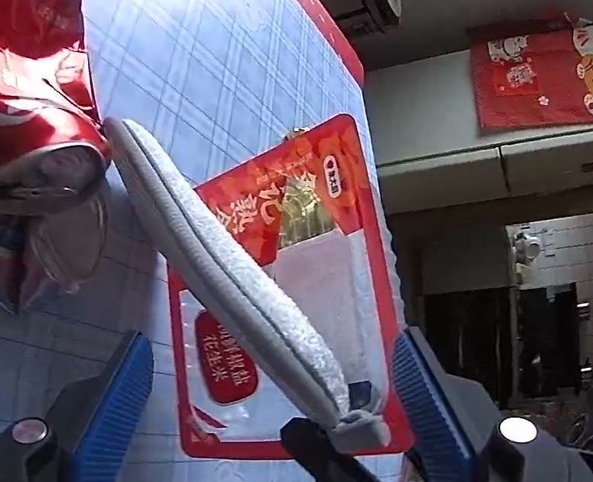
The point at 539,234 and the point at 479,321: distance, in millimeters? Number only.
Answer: 1025
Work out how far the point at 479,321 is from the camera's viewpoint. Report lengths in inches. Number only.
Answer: 127.9
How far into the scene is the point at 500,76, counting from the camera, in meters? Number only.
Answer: 1.541
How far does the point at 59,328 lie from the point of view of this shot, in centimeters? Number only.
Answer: 18.5
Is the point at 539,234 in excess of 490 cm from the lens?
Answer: nope
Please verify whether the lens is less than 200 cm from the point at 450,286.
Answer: nope
